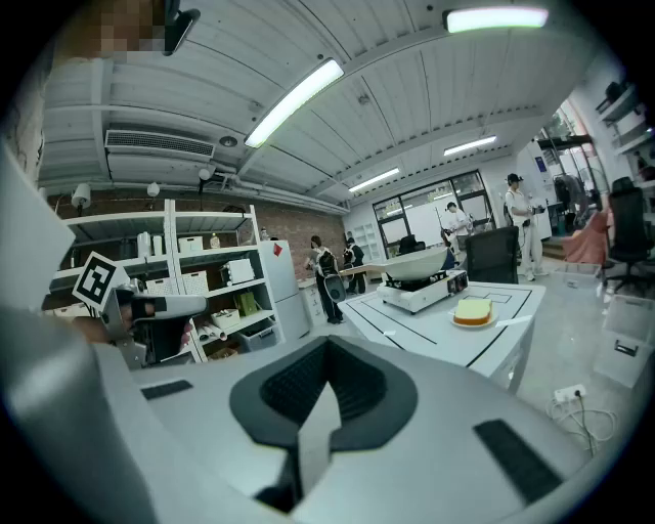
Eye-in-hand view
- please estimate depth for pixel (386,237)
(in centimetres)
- Approximately 439.5 centimetres.
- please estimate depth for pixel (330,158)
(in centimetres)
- Approximately 258.2 centimetres.
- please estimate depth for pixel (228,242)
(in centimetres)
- Approximately 212.5 centimetres.
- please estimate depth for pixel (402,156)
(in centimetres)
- Approximately 282.1 centimetres.
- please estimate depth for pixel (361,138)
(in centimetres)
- Approximately 216.9 centimetres.
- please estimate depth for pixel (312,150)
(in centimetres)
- Approximately 228.6 centimetres.
